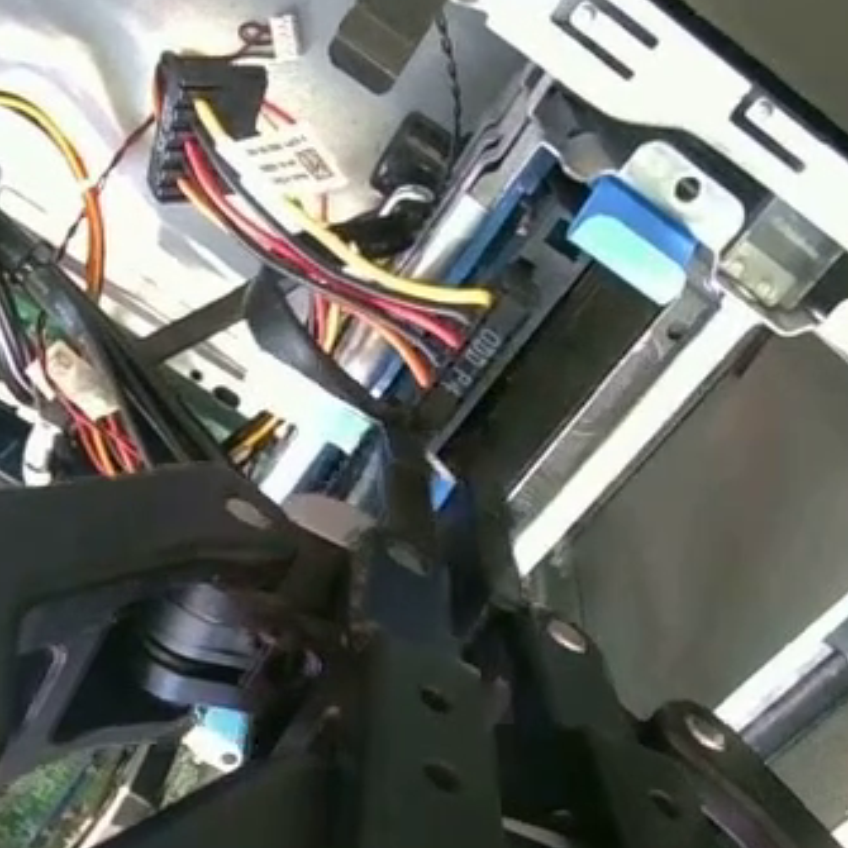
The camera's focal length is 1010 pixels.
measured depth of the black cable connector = 15.5 cm
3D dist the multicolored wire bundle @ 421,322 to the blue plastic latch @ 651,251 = 3.4 cm
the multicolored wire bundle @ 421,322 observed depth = 14.7 cm
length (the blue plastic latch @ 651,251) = 1.6 cm
